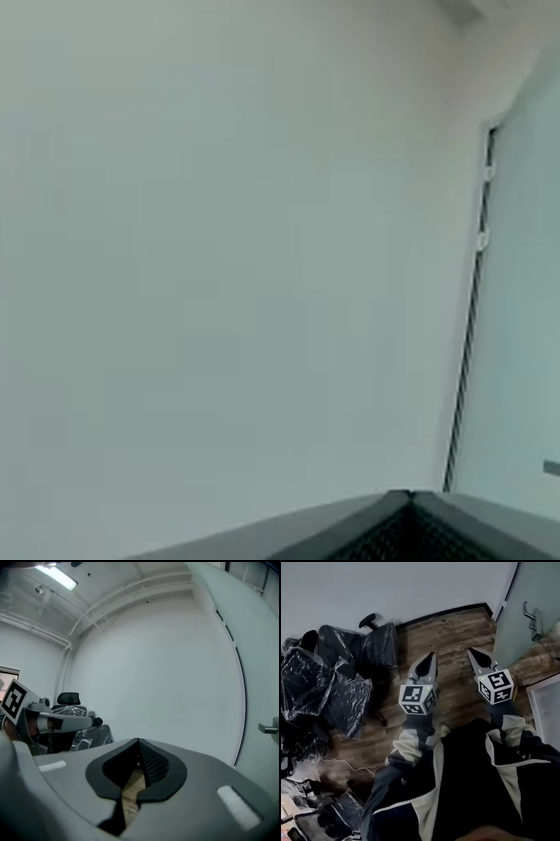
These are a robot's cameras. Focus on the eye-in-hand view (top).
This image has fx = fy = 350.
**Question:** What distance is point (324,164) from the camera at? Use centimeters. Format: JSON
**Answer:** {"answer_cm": 124.0}

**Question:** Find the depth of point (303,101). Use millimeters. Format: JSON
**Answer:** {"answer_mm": 1248}

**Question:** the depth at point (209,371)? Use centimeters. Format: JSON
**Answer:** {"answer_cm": 98.5}

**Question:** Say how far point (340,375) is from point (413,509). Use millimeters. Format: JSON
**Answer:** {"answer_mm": 1079}

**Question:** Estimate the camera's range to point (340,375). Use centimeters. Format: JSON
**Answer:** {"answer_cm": 112.6}

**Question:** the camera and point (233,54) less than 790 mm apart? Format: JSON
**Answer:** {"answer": false}

